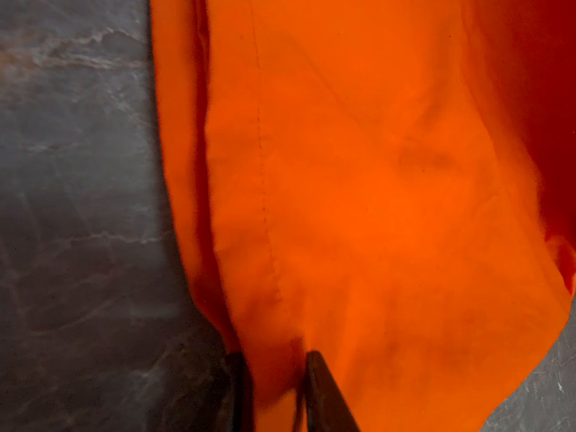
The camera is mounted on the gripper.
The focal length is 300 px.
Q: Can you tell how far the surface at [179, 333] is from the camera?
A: 92mm
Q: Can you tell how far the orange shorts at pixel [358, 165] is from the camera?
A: 120mm
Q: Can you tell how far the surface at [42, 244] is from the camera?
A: 75mm
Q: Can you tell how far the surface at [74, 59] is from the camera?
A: 81mm
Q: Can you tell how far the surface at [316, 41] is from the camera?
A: 119mm
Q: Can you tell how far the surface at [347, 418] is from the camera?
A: 71mm
